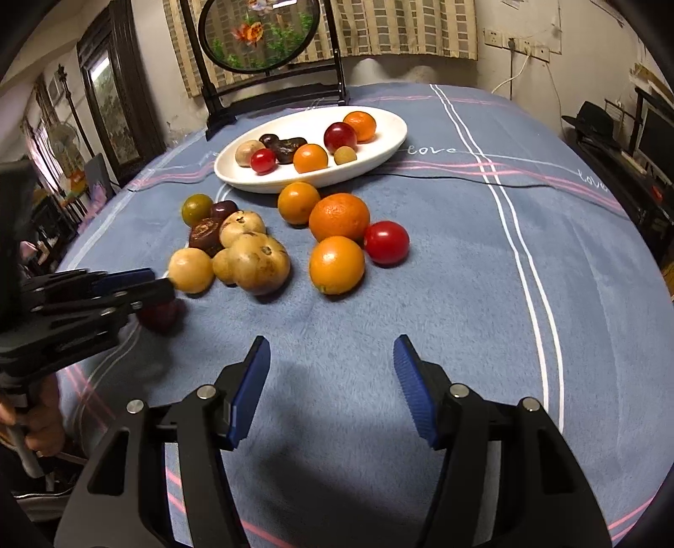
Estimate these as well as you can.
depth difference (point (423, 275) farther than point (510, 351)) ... 0.049 metres
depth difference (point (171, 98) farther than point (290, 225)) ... 0.864 metres
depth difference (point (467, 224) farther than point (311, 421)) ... 0.074 metres
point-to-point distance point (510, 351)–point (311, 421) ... 0.119 metres
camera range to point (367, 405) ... 0.121 metres
